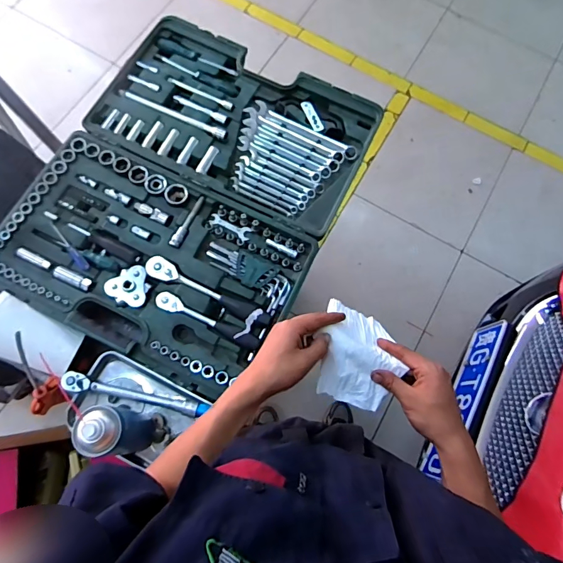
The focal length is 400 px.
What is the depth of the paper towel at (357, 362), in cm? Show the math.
Edge pixels: (332, 298), (374, 411)
Physical size across the line of sight ≈ 16.2 cm
Size in the image = √((374 − 332)² + (411 − 298)²) = 121 px
Depth = focal length × physical size ÷ size in the image = 400 × 16.2 ÷ 121 = 53.6 cm
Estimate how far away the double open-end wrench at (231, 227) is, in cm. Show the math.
Edge pixels: (208, 220), (249, 238)
Physical size across the line of sight ≈ 8.7 cm
Size in the image = √((249 − 208)² + (238 − 220)²) = 45 px
Depth = focal length × physical size ÷ size in the image = 400 × 8.7 ÷ 45 = 77.3 cm
